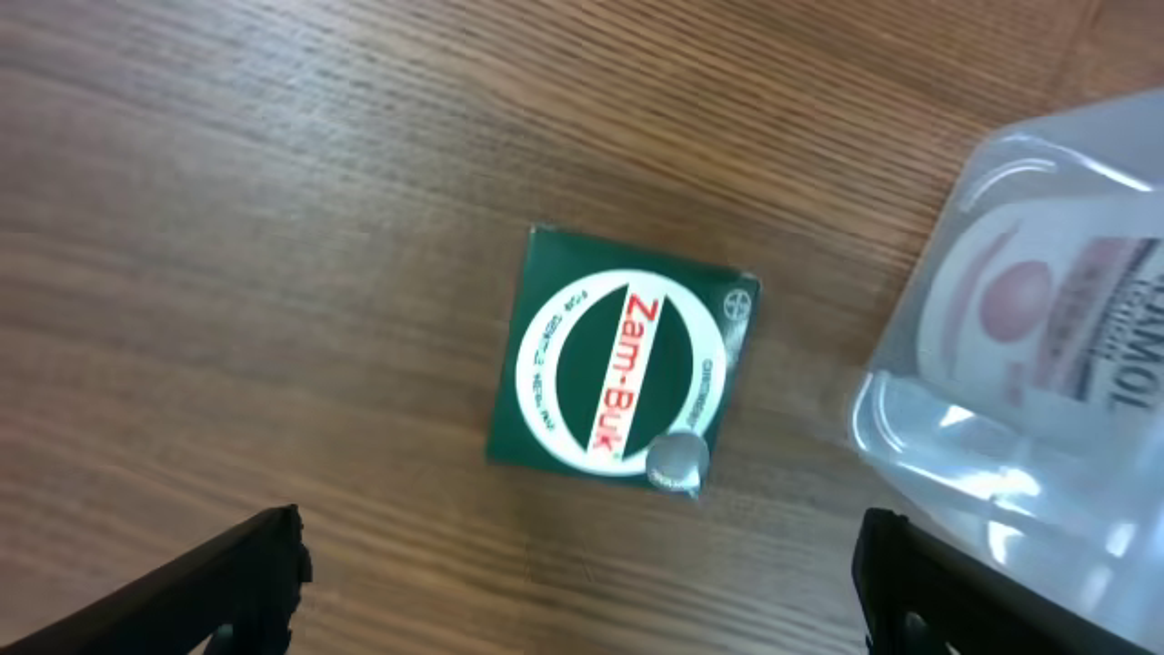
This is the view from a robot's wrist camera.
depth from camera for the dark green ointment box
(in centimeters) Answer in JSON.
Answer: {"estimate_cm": 15.1}
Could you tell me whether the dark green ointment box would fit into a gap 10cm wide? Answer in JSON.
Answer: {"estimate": true}
